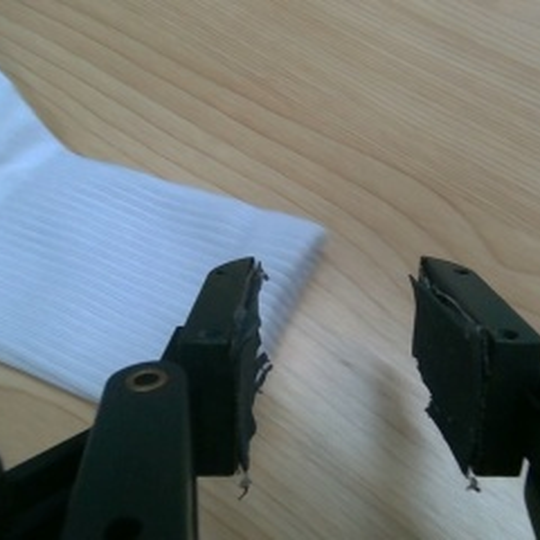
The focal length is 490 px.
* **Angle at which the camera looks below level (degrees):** 61 deg
